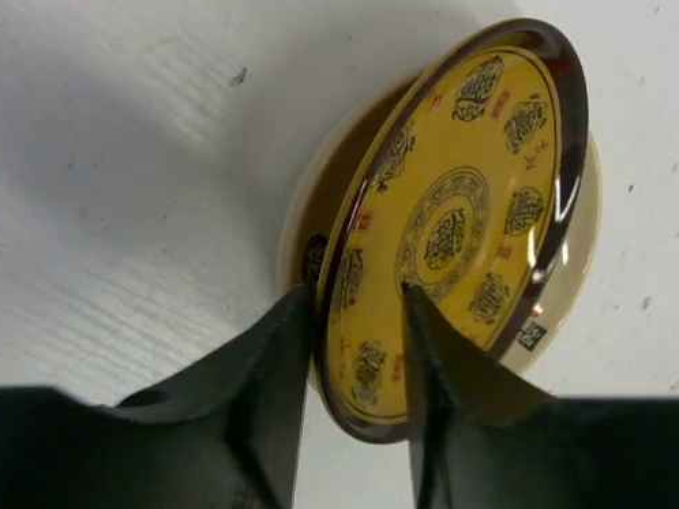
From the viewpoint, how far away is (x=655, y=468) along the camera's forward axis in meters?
0.03

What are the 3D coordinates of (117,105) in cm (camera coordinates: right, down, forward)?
(-6.5, -4.4, 16.0)

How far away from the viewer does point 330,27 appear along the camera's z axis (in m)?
0.18

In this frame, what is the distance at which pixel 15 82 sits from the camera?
0.15 meters

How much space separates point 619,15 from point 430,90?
0.14 metres

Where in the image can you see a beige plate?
[588,231]

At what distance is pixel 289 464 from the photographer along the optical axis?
10.9 cm

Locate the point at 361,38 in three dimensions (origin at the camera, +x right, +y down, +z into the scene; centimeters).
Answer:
(0.8, -7.5, 18.3)

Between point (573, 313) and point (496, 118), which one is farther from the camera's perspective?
point (573, 313)

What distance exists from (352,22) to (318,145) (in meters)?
0.04

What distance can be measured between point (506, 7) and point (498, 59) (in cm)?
4.6

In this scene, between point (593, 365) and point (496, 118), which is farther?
point (593, 365)

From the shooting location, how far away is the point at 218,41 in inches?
6.50

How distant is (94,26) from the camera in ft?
0.50

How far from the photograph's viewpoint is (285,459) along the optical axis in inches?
4.04

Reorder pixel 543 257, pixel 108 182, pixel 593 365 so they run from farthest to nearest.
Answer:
1. pixel 593 365
2. pixel 543 257
3. pixel 108 182

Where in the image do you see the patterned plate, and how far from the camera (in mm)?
(462, 216), 203 mm

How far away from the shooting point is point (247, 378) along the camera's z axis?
8.5 cm

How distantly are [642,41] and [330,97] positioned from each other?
0.16 metres
